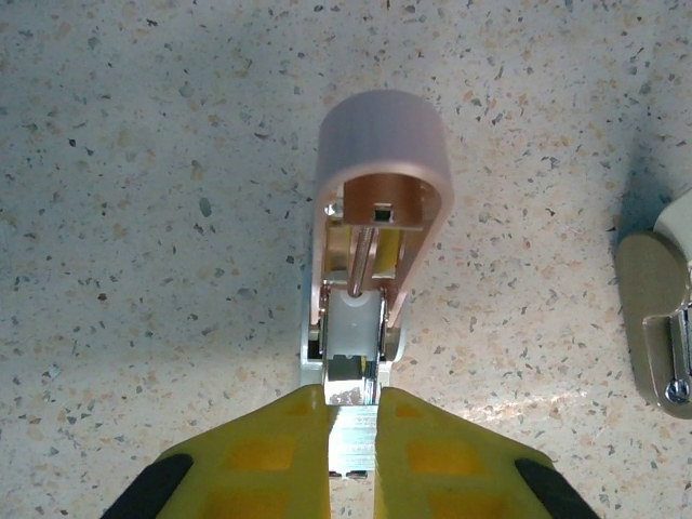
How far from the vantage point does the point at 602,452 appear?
14.3 centimetres

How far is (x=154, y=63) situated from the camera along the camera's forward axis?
11.9 centimetres

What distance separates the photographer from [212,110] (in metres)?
0.122

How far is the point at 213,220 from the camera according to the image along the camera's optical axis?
12.5 cm

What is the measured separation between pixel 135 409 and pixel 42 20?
0.380 feet

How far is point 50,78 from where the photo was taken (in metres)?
0.118

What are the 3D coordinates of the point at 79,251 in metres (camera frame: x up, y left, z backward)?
(0.002, 0.079, -0.124)

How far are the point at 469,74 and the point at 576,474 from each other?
0.137 m

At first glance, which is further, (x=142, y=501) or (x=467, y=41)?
(x=467, y=41)

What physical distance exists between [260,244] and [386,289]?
0.045 meters

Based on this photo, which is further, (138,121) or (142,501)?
(138,121)

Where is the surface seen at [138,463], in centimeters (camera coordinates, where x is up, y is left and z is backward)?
(-6.5, 6.6, -13.2)

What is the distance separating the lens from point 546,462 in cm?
6.2

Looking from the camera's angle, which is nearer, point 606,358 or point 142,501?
point 142,501

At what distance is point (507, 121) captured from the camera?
12.8cm

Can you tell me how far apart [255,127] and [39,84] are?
6.1 centimetres

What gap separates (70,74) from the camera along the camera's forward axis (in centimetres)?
11.8
